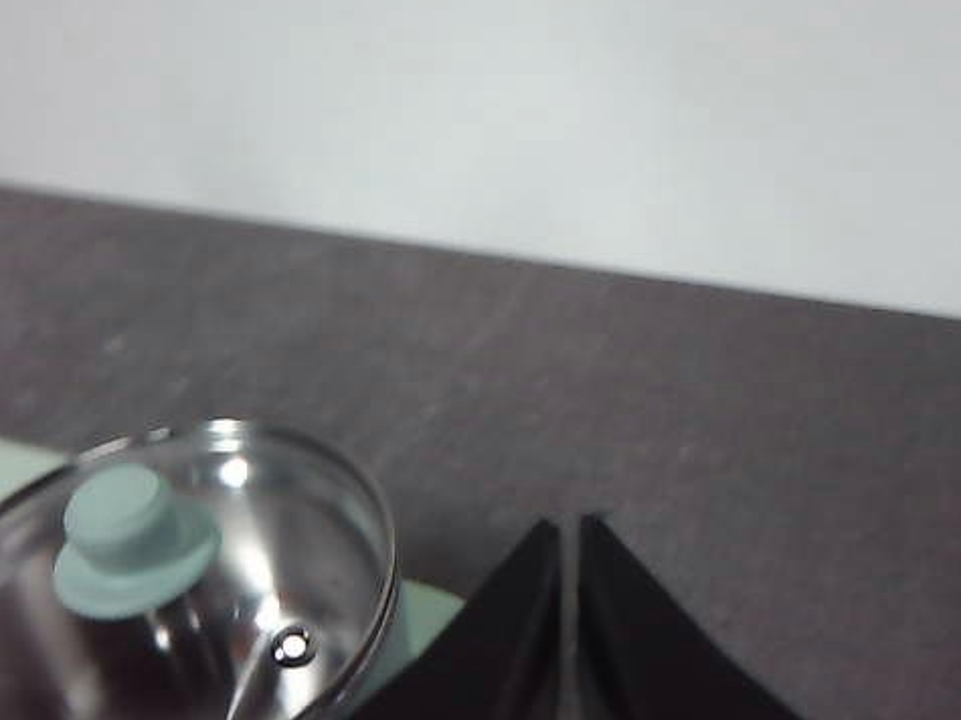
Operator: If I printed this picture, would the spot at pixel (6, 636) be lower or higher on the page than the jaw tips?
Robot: lower
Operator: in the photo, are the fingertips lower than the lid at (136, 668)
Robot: no
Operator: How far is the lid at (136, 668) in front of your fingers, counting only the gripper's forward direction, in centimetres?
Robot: 17.2 cm
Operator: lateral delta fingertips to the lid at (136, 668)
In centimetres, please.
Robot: left 16.1 cm
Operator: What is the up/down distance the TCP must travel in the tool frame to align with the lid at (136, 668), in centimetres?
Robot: down 17.1 cm
